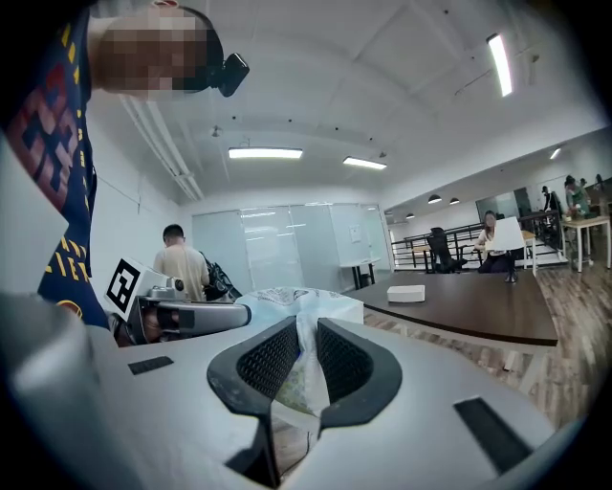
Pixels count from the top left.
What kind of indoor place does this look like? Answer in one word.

Office

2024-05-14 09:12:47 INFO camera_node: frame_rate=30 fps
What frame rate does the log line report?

The log line reports a frame rate of 30 fps.

What's the range from the camera to the spot at [306, 233]? (Unit: metres) Leave out the unit.

3.45

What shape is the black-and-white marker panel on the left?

The marker panel is square.

In this picture, how far from the camera is the spot at [407, 293]? (Unit: metres) Leave out the unit.

0.71

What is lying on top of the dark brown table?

A small white box-like object is on the dark brown table.

